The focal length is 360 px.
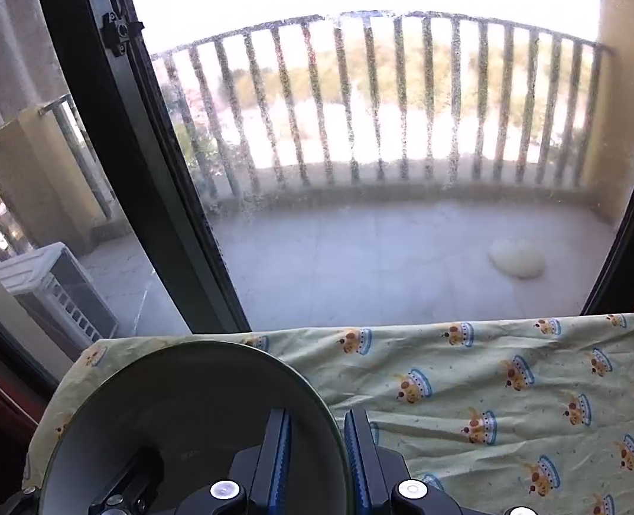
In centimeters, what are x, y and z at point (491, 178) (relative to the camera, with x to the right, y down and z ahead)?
(26.2, -13.0, 50.2)

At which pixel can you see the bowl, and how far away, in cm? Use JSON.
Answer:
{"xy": [176, 407], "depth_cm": 12.5}

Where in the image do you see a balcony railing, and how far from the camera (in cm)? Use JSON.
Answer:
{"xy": [377, 100], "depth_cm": 44.7}

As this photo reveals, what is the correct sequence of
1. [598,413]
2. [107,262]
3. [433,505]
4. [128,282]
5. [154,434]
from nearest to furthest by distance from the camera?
1. [433,505]
2. [154,434]
3. [598,413]
4. [128,282]
5. [107,262]

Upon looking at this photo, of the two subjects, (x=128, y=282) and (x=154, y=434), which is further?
(x=128, y=282)

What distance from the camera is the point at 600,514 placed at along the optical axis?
194 millimetres

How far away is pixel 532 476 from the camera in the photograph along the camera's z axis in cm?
24.5

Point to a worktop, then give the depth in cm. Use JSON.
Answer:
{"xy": [583, 396], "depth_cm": 29.1}

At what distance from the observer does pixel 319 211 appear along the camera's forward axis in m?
0.564

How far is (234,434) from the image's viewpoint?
0.391 feet

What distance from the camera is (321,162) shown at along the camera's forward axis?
0.510 meters

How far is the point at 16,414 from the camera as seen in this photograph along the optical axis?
2.172 ft

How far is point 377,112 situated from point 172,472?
46.1 cm

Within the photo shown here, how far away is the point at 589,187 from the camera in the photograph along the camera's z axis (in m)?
0.475

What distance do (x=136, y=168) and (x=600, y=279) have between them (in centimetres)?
80.2

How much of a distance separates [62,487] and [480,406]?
0.347m

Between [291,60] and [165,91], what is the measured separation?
0.553 feet

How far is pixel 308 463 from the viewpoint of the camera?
0.324 ft

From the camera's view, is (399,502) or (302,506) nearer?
(399,502)

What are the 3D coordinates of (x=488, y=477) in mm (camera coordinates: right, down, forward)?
(156, 188, 254)
